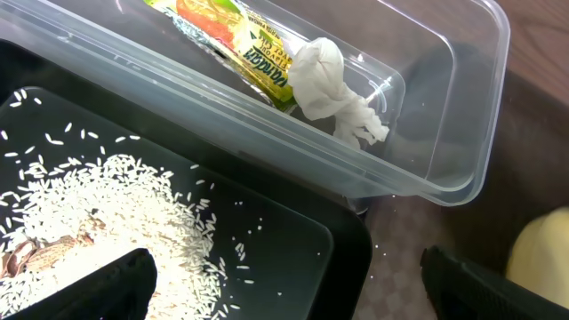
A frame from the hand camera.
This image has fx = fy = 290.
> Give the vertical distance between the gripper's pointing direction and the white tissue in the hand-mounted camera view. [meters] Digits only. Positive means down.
-0.025
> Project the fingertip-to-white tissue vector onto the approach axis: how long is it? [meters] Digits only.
0.121
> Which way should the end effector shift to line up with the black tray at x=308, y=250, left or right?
right
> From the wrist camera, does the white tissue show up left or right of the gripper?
right
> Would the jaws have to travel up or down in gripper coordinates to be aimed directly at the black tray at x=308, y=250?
down
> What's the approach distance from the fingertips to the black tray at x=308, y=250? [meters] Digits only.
0.093
